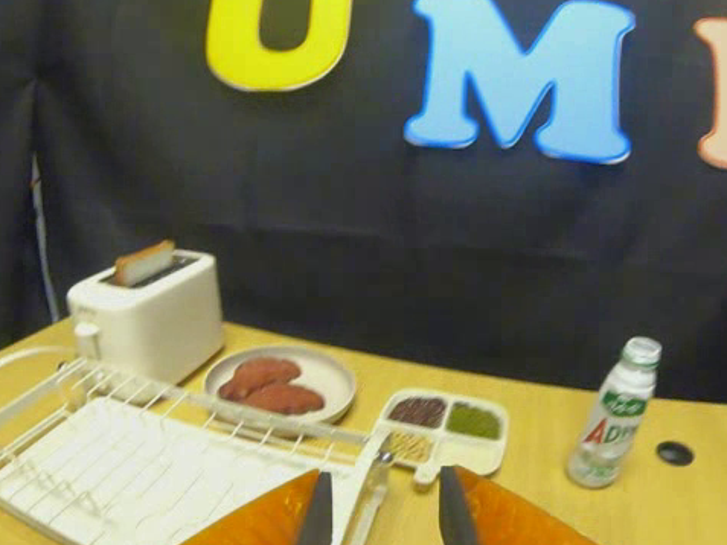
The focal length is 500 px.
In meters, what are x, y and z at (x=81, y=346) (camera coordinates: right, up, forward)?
(-0.340, -0.099, 0.527)

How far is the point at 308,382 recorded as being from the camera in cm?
66.9

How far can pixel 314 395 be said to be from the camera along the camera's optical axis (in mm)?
620

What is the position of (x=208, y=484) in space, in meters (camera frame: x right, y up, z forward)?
(-0.156, -0.237, 0.433)

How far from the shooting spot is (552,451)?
534 millimetres

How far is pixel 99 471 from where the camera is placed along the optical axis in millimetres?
426

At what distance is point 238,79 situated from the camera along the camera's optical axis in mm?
799

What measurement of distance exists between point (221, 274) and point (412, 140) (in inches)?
17.70

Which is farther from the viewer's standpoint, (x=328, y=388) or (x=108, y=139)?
(x=108, y=139)

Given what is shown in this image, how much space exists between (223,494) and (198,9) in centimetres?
89.9

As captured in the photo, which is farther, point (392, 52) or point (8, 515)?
point (392, 52)

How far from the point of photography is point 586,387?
0.77 m

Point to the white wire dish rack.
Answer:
(121,457)

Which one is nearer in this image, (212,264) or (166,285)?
(166,285)

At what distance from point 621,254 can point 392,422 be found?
0.45 meters

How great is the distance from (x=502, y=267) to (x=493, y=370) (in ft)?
0.69

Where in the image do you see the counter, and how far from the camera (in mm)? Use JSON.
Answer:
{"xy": [715, 536], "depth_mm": 348}

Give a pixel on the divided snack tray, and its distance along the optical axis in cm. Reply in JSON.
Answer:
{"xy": [447, 425], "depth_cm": 56.8}

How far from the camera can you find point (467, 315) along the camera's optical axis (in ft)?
2.64

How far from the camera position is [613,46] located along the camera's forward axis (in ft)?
2.01
